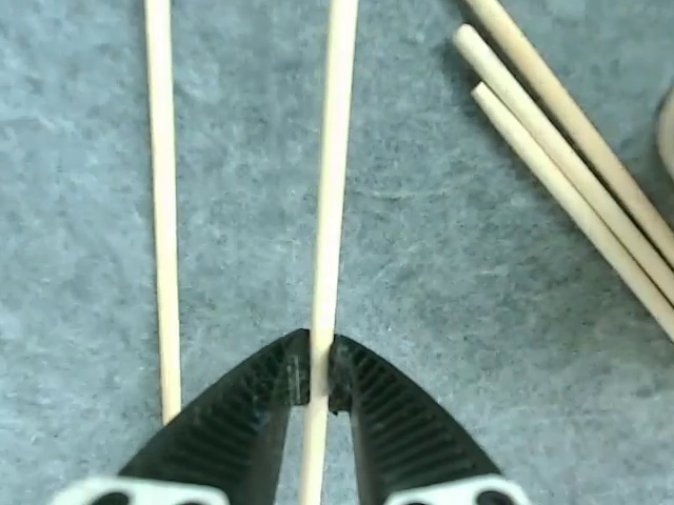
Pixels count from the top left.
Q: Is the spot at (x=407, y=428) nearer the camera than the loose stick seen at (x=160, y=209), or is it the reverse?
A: It looks like the spot at (x=407, y=428) is nearer.
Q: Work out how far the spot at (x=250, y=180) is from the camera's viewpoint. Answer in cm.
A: It's about 13.7 cm away.
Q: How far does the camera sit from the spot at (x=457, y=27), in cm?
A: Somewhere near 12.6 cm.
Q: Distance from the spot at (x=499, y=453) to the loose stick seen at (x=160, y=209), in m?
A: ~0.140 m
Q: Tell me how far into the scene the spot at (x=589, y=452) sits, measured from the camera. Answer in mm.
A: The camera is 169 mm from the spot at (x=589, y=452).
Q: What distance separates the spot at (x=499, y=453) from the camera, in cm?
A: 16.9 cm from the camera.
